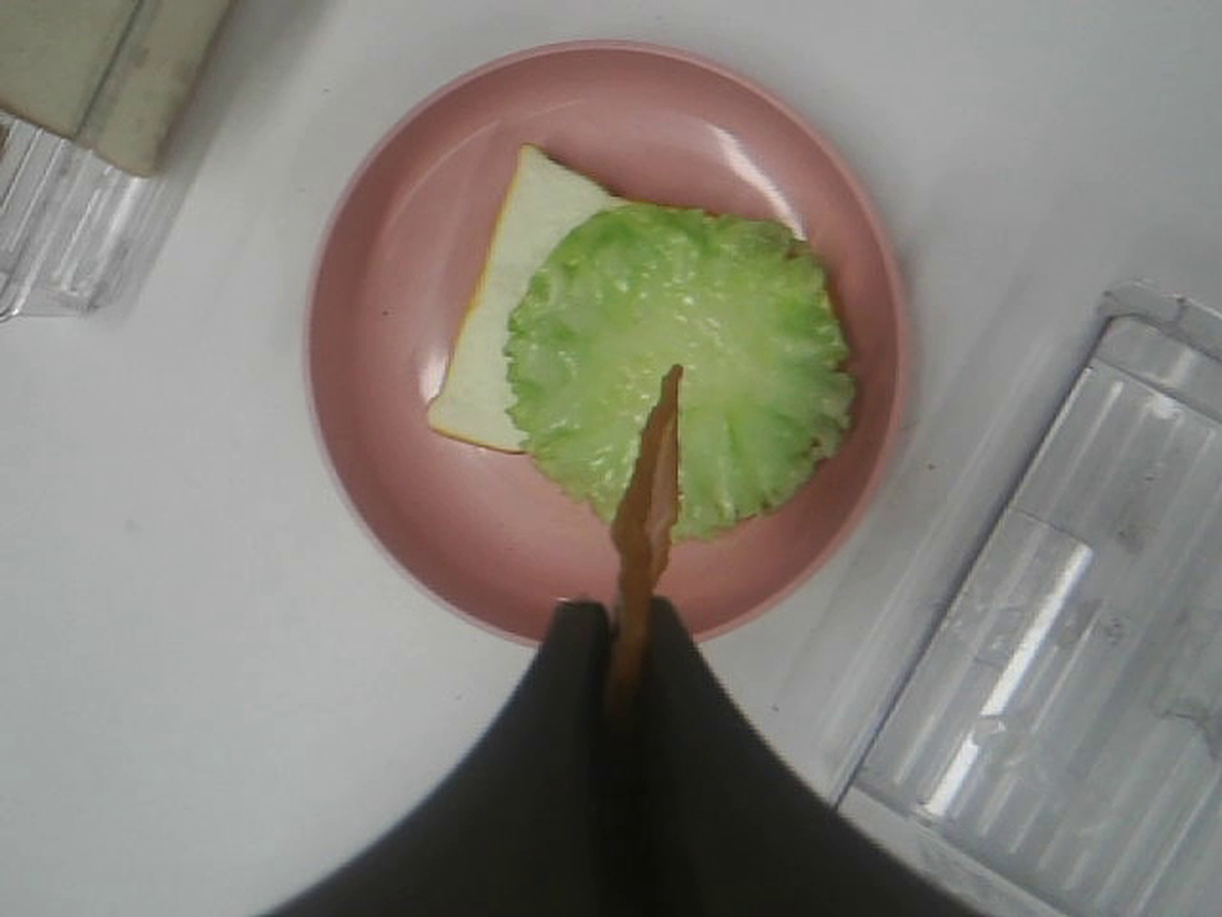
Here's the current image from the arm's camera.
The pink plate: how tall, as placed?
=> 2.8 cm.
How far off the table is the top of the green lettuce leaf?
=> 3.4 cm.
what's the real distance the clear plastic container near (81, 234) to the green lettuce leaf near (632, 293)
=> 22.0 cm.
